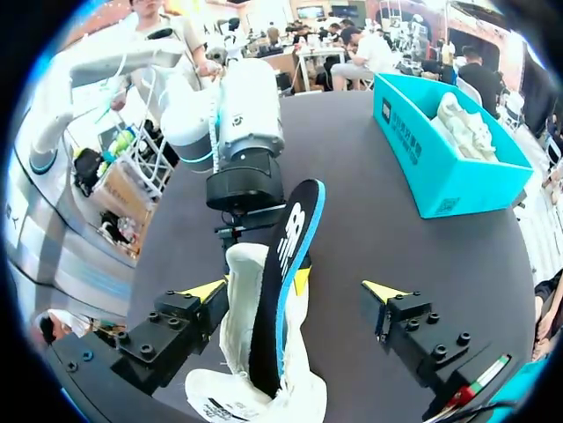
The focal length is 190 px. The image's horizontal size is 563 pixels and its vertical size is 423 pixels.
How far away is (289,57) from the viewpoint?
1678 millimetres

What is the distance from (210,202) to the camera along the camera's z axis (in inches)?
6.81

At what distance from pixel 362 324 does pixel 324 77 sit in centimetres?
261.2

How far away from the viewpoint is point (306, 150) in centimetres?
41.4

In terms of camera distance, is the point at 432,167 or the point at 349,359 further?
the point at 432,167

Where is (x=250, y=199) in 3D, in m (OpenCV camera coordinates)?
(-0.044, -0.017, 0.182)

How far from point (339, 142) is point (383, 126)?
132 millimetres

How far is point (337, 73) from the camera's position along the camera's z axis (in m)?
1.583

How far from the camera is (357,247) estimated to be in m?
0.271

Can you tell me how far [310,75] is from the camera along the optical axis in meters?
2.063

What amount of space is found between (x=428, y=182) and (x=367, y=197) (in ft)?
0.381

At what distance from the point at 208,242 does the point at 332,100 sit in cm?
59.2

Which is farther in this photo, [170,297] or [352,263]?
[352,263]

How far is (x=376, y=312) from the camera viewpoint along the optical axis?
0.267 feet

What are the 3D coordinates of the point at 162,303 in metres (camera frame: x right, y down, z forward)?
(-0.060, 0.039, 0.062)

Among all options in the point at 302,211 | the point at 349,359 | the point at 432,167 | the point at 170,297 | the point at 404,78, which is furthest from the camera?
the point at 404,78

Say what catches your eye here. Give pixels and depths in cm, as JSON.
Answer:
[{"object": "insole", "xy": [282, 283], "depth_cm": 12.2}]

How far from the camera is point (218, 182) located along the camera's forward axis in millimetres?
166
